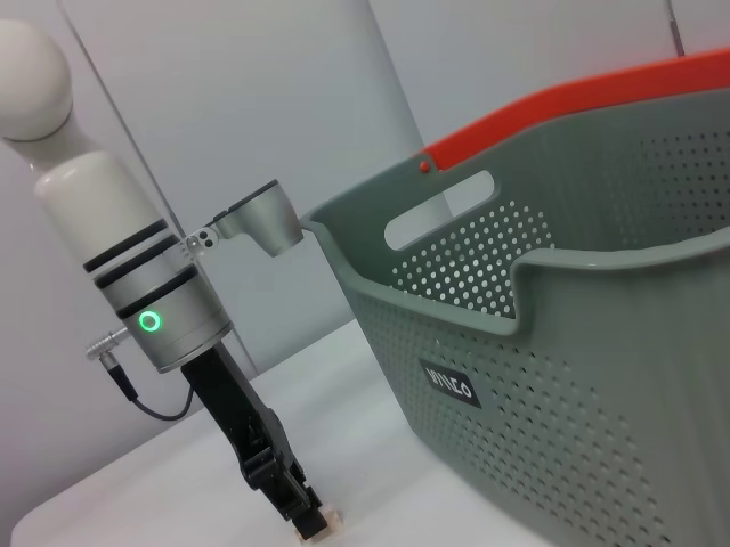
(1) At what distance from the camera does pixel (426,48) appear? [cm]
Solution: Around 71.8 cm.
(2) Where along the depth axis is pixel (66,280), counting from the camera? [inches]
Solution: It's roughly 28.9 in from the lens.
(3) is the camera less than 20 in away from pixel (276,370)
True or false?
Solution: False.
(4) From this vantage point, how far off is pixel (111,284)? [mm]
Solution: I'd estimate 390 mm.
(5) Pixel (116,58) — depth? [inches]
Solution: About 28.1 in.
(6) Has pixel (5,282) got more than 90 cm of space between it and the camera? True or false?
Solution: False.
